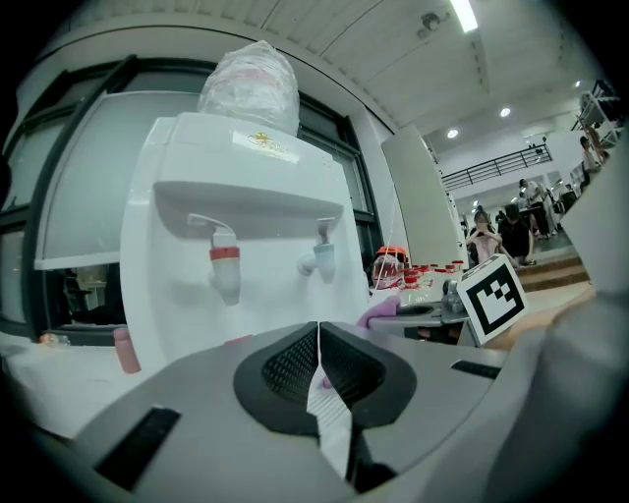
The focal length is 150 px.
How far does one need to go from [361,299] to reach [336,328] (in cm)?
15.3

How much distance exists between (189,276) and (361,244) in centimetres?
158.1

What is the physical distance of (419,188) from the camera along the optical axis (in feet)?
3.641

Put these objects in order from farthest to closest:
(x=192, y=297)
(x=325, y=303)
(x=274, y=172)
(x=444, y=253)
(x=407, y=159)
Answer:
(x=407, y=159) > (x=444, y=253) > (x=325, y=303) > (x=274, y=172) > (x=192, y=297)

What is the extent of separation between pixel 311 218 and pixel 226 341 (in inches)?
7.79

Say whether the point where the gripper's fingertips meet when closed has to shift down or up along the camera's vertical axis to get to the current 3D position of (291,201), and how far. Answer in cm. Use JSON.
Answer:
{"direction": "up", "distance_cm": 11.6}

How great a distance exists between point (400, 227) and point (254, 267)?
141.0 centimetres

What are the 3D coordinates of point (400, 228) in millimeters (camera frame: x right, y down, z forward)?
(786, -206, 1260)

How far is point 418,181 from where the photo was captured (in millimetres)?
1109

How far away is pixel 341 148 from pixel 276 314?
1.753 meters

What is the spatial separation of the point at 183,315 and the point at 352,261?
0.758ft

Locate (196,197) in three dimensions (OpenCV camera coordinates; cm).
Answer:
(-12.1, -5.4, 12.2)

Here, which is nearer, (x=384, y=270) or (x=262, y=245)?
(x=262, y=245)

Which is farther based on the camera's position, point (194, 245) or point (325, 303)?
point (325, 303)

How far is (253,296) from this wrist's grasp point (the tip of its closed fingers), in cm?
9.5

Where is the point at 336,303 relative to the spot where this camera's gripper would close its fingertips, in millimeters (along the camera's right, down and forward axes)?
(26, 31, 120)

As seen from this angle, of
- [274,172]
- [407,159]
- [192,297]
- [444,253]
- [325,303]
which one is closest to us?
[192,297]

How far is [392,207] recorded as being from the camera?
131.7cm

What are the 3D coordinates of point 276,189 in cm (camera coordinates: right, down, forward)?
(-4.4, -7.0, 15.8)

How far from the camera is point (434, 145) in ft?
6.792

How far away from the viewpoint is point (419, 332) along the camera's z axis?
5.48 inches

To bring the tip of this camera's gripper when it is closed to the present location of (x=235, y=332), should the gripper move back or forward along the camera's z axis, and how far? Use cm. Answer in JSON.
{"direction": "forward", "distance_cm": 3.0}

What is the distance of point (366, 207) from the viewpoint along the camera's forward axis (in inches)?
59.13

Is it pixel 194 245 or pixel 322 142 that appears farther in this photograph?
pixel 322 142

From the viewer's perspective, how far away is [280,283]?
0.184 meters

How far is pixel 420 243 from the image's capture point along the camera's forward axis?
3.742 ft

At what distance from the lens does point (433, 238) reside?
1.046 m
